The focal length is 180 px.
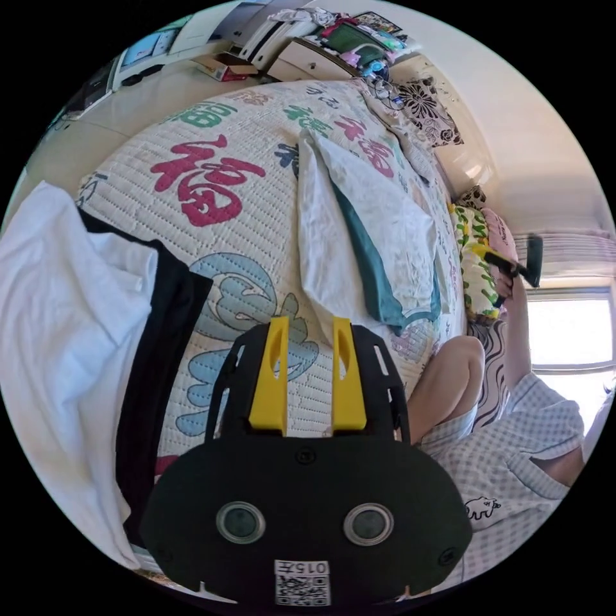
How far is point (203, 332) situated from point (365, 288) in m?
0.249

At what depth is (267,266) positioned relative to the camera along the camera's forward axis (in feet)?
0.693

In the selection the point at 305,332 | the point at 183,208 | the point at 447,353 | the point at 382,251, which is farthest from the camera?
the point at 447,353

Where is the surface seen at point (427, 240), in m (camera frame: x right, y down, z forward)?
(0.414, -0.255, 0.527)

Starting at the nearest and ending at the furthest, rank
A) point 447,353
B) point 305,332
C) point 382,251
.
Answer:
point 305,332, point 382,251, point 447,353

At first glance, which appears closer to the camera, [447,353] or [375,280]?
[375,280]

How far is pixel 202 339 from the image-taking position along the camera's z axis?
0.166 m

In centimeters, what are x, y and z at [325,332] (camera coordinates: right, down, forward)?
(2.2, 2.7, 25.5)

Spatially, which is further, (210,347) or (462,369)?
(462,369)

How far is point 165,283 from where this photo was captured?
10.2 cm

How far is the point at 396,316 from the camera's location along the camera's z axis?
33.0 cm

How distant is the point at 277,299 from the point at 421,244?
1.696ft

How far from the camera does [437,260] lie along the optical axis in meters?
0.589

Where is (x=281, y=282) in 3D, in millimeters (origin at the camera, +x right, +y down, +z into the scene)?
(-36, -39, 223)

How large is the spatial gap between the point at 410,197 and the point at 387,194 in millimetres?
260

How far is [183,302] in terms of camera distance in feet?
0.409

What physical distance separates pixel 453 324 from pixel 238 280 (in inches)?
39.76

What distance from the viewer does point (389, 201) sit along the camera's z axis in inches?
15.08

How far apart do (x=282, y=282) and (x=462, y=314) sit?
1.402 meters

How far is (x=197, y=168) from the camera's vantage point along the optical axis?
0.151 meters

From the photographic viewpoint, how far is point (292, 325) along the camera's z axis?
0.749 ft

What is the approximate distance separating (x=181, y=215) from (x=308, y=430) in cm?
32.6

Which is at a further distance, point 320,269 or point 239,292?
point 320,269
